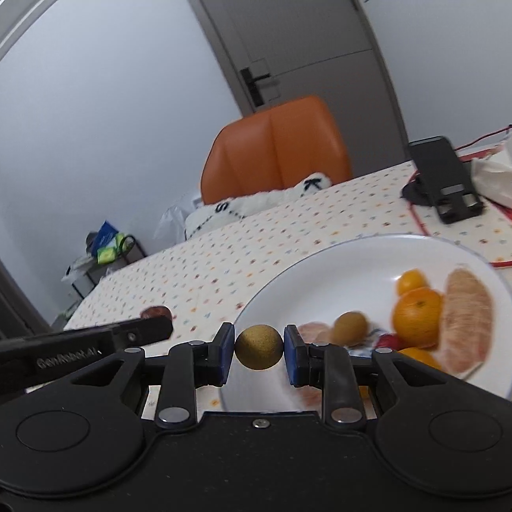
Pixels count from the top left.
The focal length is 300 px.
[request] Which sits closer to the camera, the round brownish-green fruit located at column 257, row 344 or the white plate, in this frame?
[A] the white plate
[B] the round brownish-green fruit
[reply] [B]
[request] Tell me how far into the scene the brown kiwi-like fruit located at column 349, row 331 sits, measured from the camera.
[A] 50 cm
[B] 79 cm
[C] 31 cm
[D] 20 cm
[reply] [D]
